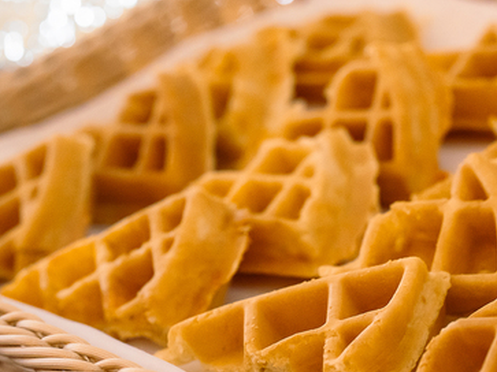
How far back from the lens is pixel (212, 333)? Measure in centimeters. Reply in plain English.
Seen from the camera, pixel (212, 333) lies at a depth of 35.4cm.
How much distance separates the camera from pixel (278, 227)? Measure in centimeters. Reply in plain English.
Pixel (278, 227) lies at roughly 40.4cm from the camera.
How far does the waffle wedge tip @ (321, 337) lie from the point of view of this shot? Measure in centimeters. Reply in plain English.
Relative to the camera, the waffle wedge tip @ (321, 337) sits at a depth of 33.2cm.
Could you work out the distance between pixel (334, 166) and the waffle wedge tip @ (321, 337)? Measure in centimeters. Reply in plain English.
From pixel (334, 166) to the waffle wedge tip @ (321, 337) it is 10.7cm.
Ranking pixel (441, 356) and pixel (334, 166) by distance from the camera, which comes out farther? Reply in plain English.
Of pixel (441, 356) and pixel (334, 166), the one farther from the camera is pixel (334, 166).
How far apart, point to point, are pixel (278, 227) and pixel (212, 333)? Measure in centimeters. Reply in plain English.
Pixel (212, 333) lies at a distance from pixel (278, 227) of about 6.0cm.
